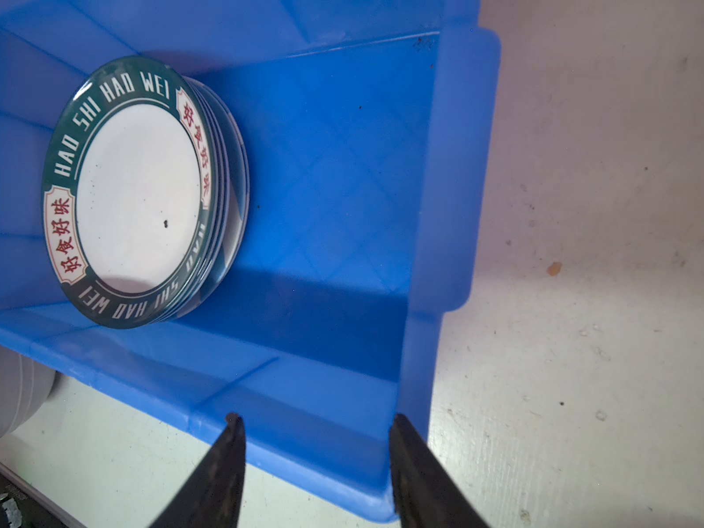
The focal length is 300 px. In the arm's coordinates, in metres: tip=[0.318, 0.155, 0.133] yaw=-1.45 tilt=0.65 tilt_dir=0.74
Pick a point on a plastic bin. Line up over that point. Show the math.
Plastic bin: at (356, 89)
Going straight down, the gripper lands at: (384, 348)
Offset right in the image ≈ -0.016 m
Offset up in the image ≈ 0.170 m
Image right, in the arm's axes = (cos(yaw), sin(yaw)) = (cos(-1.45), sin(-1.45)) = (0.121, -0.993)
Image up, in the arm's axes = (-sin(yaw), cos(yaw)) = (0.993, 0.121)
Move = offset right × image right + offset up × image up = -0.016 × (0.121, -0.993) + 0.170 × (0.993, 0.121) = (0.167, 0.036) m
Target = tip + move = (0.318, 0.155) + (0.167, 0.036) = (0.485, 0.191) m
Distance to move = √(0.167² + 0.036²) = 0.171 m
Lined up before moving (within 0.02 m)? 0.171 ≥ 0.02, so no
